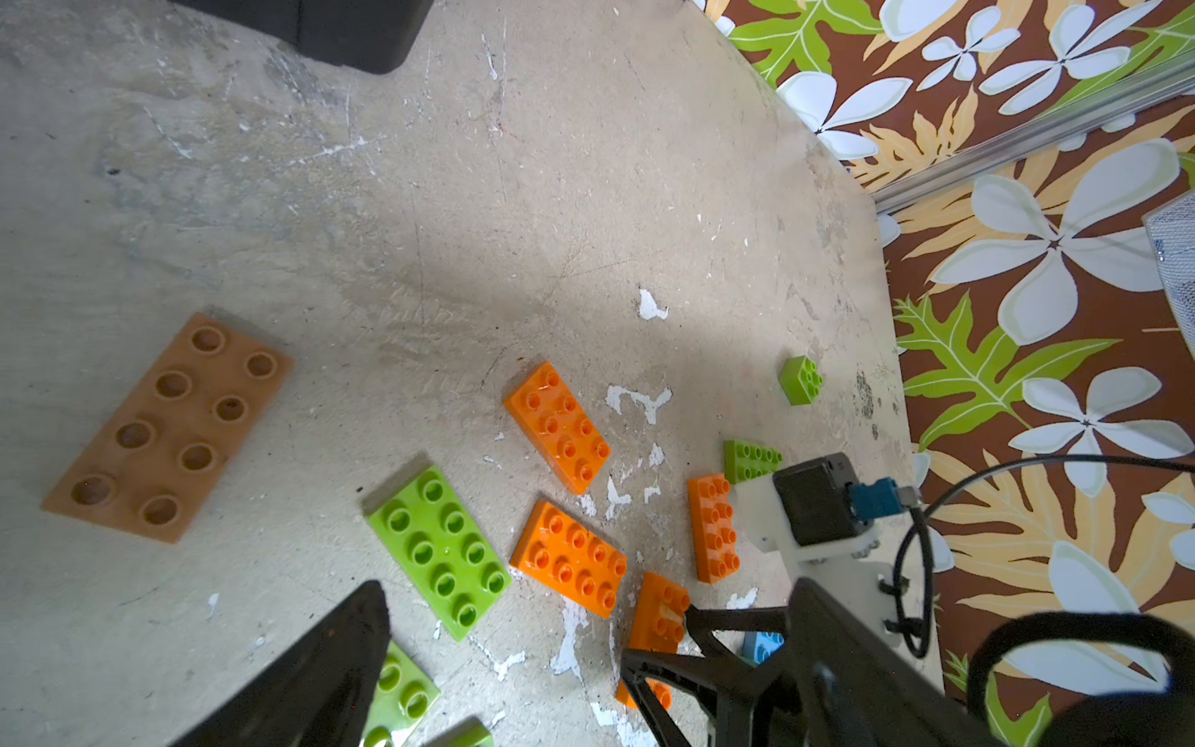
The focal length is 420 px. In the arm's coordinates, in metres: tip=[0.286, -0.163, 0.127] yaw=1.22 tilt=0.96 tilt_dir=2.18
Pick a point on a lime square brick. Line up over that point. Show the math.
Lime square brick: at (421, 522)
Spot straight below the gripper: (435, 554)
Gap right in the picture: about -0.005 m
Gap up in the picture: about 0.012 m
Picture right, in the arm's axes = (cos(yaw), sin(yaw)) = (cos(1.22), sin(1.22)) = (0.344, 0.939)
Picture up, in the arm's axes = (-sin(yaw), cos(yaw)) = (-0.939, 0.344)
Move = gap right * picture right + gap up * picture up = -0.005 * (0.344, 0.939) + 0.012 * (-0.939, 0.344) = (-0.013, -0.001) m
Target = tip + move = (0.286, -0.163) + (-0.013, -0.001) = (0.273, -0.164) m
Distance to move = sqrt((-0.013)^2 + (-0.001)^2) = 0.013 m
Lined up to begin with (within 0.02 m)? 0.013 < 0.02, so yes
